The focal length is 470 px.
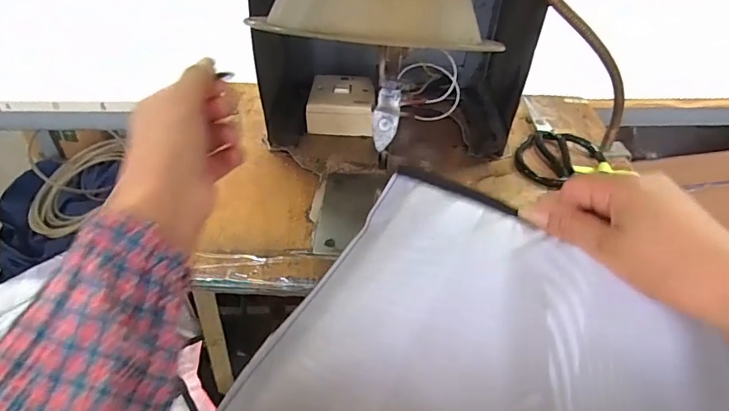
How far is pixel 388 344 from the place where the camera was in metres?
0.302

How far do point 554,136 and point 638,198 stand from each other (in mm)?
351

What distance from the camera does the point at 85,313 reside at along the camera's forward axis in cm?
24.1

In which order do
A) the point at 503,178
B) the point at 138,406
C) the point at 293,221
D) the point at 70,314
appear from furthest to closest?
the point at 503,178 → the point at 293,221 → the point at 138,406 → the point at 70,314

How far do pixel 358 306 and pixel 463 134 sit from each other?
384 mm

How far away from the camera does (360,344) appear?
0.992 ft

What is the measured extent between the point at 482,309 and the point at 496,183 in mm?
279

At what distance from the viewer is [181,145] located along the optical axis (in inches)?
11.48

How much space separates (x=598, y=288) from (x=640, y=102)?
70.5 cm

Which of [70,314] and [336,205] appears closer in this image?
[70,314]

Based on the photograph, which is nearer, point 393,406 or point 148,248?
point 148,248

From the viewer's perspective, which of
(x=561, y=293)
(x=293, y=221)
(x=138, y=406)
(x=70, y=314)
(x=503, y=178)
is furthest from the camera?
(x=503, y=178)

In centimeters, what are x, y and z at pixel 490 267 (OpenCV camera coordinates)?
(8.1, 4.0, 30.2)

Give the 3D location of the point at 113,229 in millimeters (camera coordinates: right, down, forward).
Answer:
(-139, 13, 260)

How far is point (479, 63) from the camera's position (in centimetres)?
69.6

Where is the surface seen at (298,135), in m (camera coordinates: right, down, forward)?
(-0.086, -0.091, 0.612)

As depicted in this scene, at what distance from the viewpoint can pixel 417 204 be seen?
322 millimetres

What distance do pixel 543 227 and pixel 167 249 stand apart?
0.239 metres

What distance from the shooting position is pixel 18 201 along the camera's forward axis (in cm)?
123.8

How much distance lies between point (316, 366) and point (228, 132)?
0.591 ft

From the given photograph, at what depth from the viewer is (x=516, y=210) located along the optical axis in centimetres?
32.3

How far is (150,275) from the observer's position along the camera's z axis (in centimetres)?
26.9

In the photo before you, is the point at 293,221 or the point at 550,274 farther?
the point at 293,221
